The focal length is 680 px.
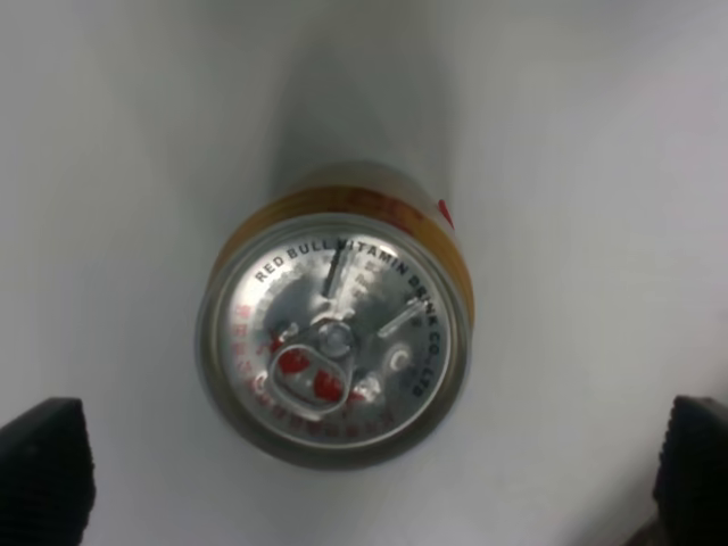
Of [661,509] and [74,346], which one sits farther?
[74,346]

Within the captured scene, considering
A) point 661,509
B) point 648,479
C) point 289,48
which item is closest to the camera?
point 661,509

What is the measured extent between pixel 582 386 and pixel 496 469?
42 millimetres

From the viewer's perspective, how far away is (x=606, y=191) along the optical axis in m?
0.220

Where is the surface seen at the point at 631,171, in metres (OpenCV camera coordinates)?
(0.085, -0.033, 0.218)

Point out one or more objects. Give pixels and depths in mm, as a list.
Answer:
- can (334, 329): 145 mm

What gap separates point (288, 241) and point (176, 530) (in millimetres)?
166

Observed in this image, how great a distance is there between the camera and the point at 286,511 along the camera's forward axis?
0.253m

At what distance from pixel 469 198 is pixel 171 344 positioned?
11.3 centimetres

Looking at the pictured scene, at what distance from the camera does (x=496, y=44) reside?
0.210m

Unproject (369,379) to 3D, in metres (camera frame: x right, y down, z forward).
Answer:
(0.002, 0.022, 0.148)

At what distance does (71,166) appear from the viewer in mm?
225

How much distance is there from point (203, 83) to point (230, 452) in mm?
128

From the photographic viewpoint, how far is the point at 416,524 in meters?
0.252

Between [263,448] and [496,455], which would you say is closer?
[263,448]

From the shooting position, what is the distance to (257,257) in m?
0.138

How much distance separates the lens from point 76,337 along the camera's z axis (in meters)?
0.240

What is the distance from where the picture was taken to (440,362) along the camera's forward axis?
0.486ft
